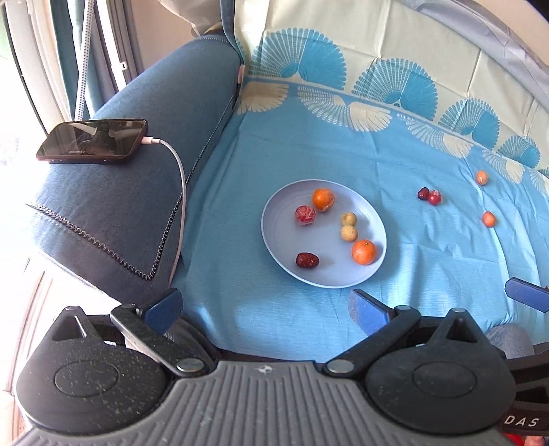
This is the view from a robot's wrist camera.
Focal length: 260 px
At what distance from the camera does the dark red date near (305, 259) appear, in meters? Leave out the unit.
0.354
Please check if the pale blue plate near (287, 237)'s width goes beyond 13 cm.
yes
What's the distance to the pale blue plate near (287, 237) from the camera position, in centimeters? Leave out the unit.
38.7
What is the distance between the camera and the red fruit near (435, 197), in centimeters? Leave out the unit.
44.9
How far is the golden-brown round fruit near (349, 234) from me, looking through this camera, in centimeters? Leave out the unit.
38.4
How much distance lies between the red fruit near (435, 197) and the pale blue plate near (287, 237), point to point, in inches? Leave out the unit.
13.3
